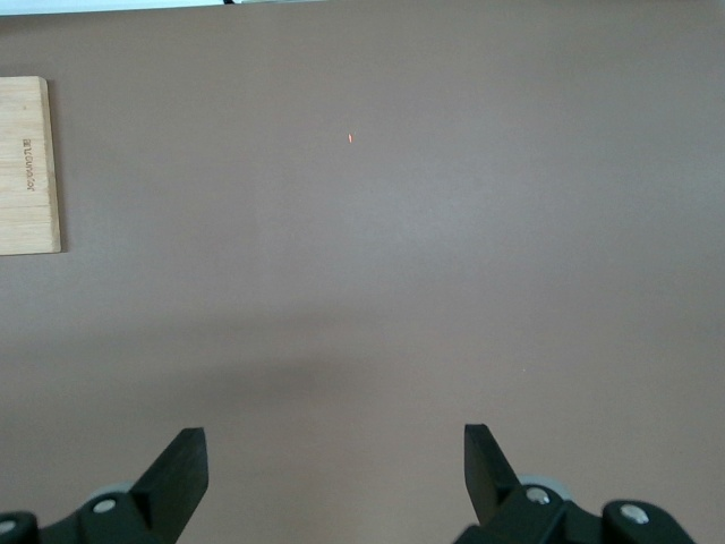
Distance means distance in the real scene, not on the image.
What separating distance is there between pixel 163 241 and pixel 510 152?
50.4 centimetres

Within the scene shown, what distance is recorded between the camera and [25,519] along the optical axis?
99mm

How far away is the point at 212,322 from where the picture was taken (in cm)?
62.2

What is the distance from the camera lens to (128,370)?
0.623 metres

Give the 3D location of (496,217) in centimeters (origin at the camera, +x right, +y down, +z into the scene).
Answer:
(18.6, -8.0, 62.0)

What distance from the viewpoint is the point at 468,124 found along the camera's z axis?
2.010ft

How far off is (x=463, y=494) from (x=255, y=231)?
19.15 inches

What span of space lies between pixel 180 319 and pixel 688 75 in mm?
796

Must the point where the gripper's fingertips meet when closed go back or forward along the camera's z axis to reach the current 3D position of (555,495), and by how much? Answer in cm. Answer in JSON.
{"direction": "back", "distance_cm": 5.9}

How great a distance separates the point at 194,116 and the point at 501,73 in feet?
1.420

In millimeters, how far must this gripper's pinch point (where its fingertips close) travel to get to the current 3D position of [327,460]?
518

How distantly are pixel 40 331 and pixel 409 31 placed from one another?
67.2 cm

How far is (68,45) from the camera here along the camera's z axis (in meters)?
0.600

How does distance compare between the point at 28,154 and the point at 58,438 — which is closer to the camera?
the point at 28,154

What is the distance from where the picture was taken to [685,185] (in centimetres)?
62.1

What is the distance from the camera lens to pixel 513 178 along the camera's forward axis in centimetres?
61.8

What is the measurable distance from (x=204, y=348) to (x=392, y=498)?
349 millimetres

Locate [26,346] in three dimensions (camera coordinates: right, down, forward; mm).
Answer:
(-483, 103, 619)

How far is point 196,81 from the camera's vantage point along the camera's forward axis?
60.5cm

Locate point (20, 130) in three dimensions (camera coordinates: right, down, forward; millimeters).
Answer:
(-465, -193, 587)

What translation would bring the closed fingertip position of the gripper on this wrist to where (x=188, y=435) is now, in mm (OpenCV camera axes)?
(-48, -6, -20)

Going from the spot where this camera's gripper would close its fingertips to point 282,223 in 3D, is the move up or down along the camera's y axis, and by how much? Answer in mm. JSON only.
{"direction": "up", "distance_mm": 130}

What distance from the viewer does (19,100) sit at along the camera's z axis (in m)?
0.585

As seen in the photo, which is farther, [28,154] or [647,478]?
[647,478]
